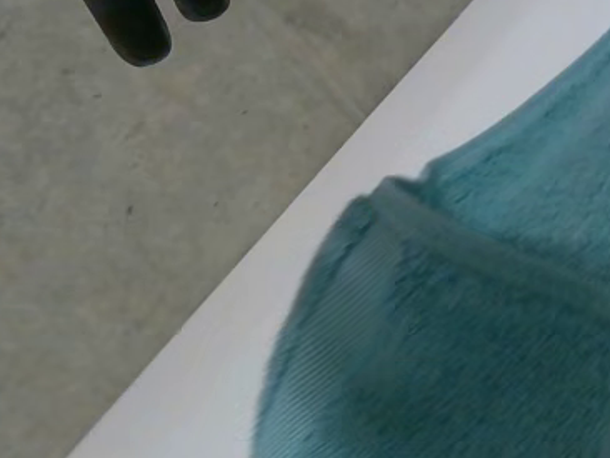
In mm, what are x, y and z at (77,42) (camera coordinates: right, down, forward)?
(-182, -152, 553)

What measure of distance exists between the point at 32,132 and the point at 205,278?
0.598ft

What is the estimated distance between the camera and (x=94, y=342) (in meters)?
0.57

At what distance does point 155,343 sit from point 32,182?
0.17m

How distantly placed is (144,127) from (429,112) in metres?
0.24

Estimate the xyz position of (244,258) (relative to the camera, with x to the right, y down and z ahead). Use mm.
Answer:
(-53, 26, 602)

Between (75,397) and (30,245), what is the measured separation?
0.425 ft

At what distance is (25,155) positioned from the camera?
547mm

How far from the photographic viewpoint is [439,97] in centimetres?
51.5

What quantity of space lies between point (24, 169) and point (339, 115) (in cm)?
27.1

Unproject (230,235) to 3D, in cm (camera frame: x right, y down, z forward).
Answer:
(-6.4, 0.5, 60.0)

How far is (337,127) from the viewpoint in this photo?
62.7 cm

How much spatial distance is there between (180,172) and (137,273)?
9.4cm

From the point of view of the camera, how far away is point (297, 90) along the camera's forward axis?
61.2 centimetres

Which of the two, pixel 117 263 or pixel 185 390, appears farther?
pixel 117 263

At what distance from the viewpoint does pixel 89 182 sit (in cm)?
56.2

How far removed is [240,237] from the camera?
0.60m

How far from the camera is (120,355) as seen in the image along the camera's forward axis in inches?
22.78

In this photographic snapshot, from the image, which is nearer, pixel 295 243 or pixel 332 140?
pixel 295 243

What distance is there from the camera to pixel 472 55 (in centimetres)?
52.5

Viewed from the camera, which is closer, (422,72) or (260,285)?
(260,285)
